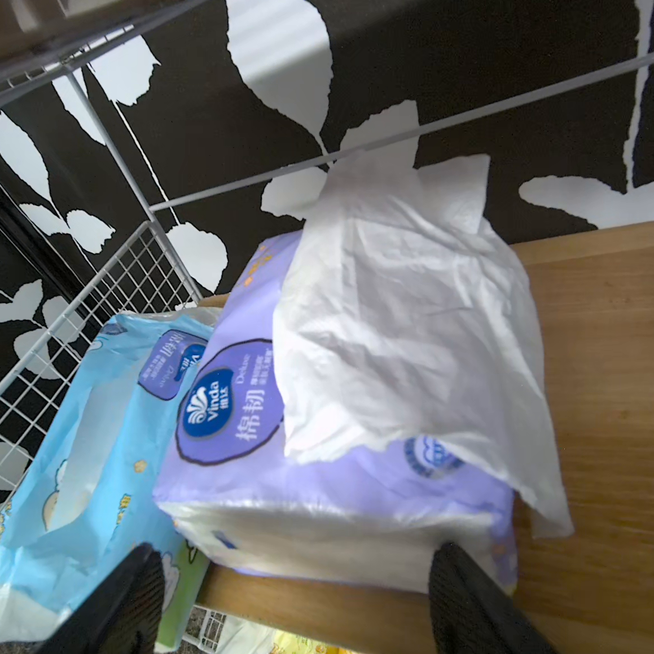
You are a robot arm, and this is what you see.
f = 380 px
the lavender tissue pack at (354, 519) fingertip range: 2 cm.
